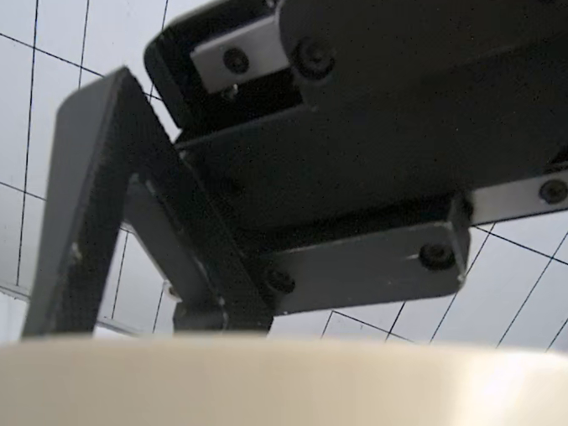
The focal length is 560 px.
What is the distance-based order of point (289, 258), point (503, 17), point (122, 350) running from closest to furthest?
point (122, 350)
point (503, 17)
point (289, 258)

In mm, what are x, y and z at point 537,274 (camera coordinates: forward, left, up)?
(689, -310, -74)

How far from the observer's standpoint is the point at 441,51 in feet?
0.335

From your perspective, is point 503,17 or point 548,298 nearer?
point 503,17

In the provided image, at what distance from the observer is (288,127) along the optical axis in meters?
0.126

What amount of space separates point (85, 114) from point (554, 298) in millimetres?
703

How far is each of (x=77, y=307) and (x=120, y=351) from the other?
0.051 meters

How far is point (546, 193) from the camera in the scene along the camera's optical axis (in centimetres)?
12.1

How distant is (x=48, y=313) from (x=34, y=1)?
0.644 metres

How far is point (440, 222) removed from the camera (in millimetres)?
122

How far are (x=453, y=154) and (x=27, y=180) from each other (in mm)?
698

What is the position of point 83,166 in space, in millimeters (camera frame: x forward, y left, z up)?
(105, 36, 7)

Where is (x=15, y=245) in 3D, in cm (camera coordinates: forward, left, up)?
(75.4, 35.3, -4.4)

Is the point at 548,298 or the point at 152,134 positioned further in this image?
the point at 548,298

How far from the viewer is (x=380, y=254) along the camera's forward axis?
131 millimetres

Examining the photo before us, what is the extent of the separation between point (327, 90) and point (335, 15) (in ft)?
0.044

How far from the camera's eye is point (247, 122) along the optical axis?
131 millimetres

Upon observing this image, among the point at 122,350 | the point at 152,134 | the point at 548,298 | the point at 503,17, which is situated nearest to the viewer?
the point at 122,350

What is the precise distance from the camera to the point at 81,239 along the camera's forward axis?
9.8 centimetres

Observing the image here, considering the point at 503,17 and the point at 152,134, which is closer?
the point at 503,17

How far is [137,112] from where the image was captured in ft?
0.381

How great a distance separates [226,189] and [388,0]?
0.057 m

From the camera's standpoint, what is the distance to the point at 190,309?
5.39 inches
